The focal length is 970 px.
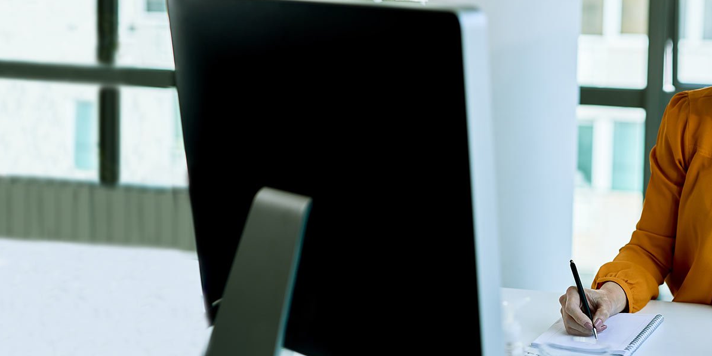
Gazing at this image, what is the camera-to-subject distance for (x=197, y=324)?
5.05ft

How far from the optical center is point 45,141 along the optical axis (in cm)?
502

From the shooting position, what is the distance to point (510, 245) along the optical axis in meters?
3.21

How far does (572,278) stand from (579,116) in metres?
0.80

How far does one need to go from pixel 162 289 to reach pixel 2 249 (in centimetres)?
114

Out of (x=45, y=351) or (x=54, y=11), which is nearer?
(x=45, y=351)

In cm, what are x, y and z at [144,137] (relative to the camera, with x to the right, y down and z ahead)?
(-103, -20, 482)

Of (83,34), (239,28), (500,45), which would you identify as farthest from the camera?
(83,34)

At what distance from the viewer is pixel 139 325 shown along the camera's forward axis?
3871 mm

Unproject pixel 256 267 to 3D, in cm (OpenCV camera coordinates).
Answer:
(-11, 10, 109)

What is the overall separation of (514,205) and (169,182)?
2210 mm

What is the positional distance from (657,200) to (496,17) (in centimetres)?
120

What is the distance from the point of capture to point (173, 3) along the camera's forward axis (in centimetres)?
120

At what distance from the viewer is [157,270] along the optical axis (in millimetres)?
4638

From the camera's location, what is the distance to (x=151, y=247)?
4.91m

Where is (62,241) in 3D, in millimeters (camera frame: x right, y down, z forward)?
(-1481, 320, 5054)

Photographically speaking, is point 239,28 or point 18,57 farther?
point 18,57

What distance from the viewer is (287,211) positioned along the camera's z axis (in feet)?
3.54

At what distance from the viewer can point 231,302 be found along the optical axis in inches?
43.8

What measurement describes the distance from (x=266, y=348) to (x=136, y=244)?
13.1 feet

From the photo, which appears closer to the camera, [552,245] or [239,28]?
[239,28]

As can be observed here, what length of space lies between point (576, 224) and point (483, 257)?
3124 millimetres

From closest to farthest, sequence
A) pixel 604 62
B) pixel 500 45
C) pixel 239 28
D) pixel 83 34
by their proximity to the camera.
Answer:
pixel 239 28 < pixel 500 45 < pixel 604 62 < pixel 83 34
